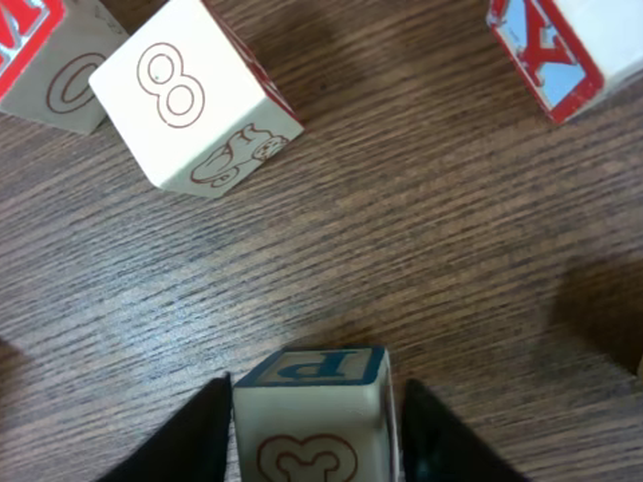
### Is the spot at x=569, y=55 nearer to the point the photo was taken from than the spot at x=18, y=331?
[a] No
[b] Yes
b

### need distance the spot at x=569, y=55 to the spot at x=118, y=220
[a] 118 mm
[b] 169 mm
[c] 82 mm
[d] 58 mm
a

### From this vantage point, how far off is the spot at x=527, y=309?
[a] 105 mm
[b] 230 mm
a

### Checking: how far is the spot at x=240, y=213 from my camera right now?
[a] 69 mm
[b] 118 mm
b

### The spot at x=153, y=277 is how far from the camera?
[a] 124 mm
[b] 366 mm
[c] 213 mm
[d] 628 mm
a

### How far away from the viewer does the spot at x=87, y=358 sit?
[a] 131 mm
[b] 91 mm
a

